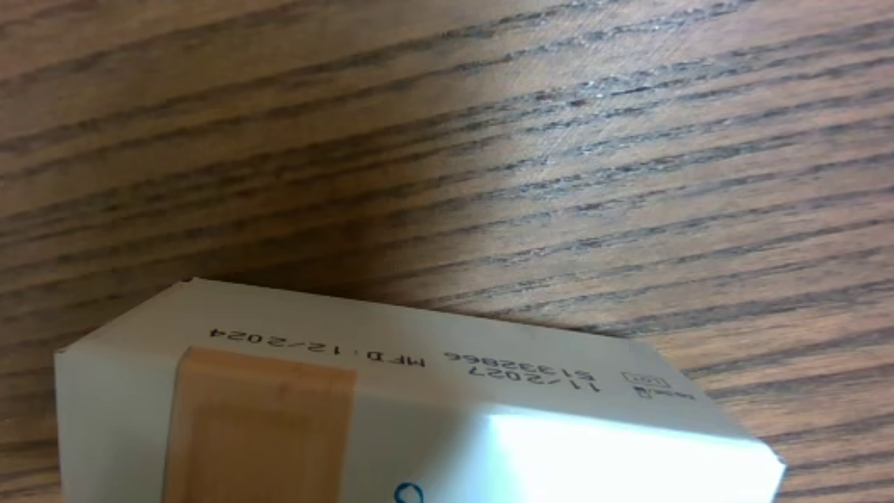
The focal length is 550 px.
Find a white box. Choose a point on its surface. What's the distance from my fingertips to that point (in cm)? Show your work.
Where the fingertips would meet: at (380, 502), depth ~ 9.5 cm
White box: at (522, 459), depth ~ 5.9 cm
Ahead = object depth - fingertip depth = 5.9 - 9.5 = -3.6 cm
Right of the fingertips ~ 1.6 cm
Down from the fingertips ~ -1.7 cm
Straight-line distance = sqrt(ahead**2 + right**2 + down**2) = sqrt((-3.6)**2 + 1.6**2 + (-1.7)**2) = 4.3 cm
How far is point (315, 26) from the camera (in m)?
0.081
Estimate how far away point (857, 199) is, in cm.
8.2
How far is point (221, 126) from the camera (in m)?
0.086
